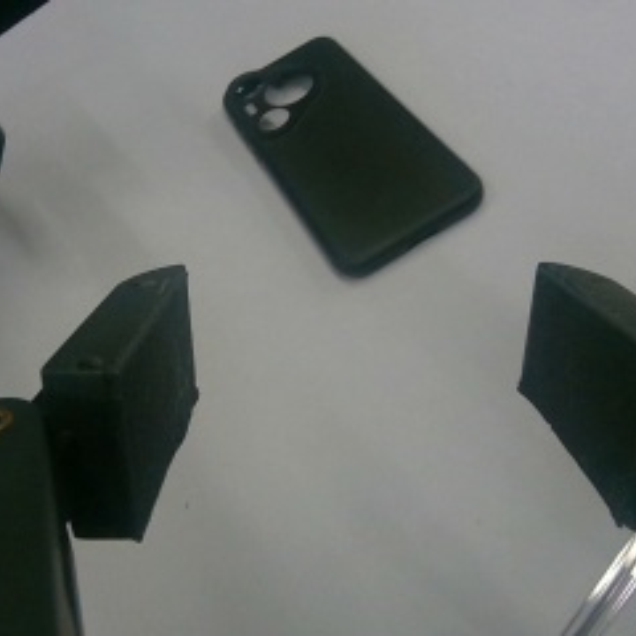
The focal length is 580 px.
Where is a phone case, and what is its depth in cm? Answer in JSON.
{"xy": [372, 178], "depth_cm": 27.5}
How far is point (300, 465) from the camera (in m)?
0.223
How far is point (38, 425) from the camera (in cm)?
7.1
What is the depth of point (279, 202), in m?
0.297
